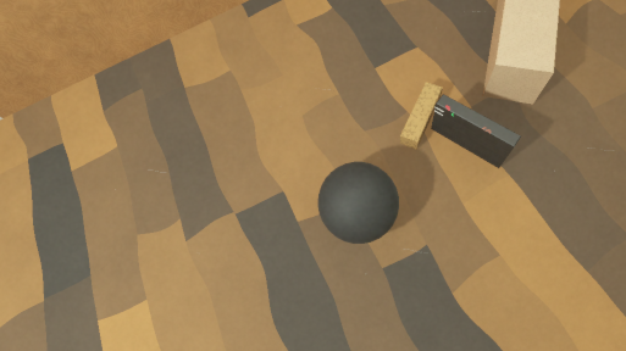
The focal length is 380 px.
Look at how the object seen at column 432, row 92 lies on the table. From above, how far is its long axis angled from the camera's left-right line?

62°

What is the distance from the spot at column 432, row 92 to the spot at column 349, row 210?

150 mm

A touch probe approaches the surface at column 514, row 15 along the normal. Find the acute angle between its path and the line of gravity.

0°

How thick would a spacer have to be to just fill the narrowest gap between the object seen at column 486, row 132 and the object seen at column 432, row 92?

4 mm

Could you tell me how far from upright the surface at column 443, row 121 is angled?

0°

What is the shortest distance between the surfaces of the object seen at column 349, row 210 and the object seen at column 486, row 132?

71 mm

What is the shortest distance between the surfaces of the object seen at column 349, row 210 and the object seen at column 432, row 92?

44 mm

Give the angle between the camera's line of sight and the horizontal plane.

68°

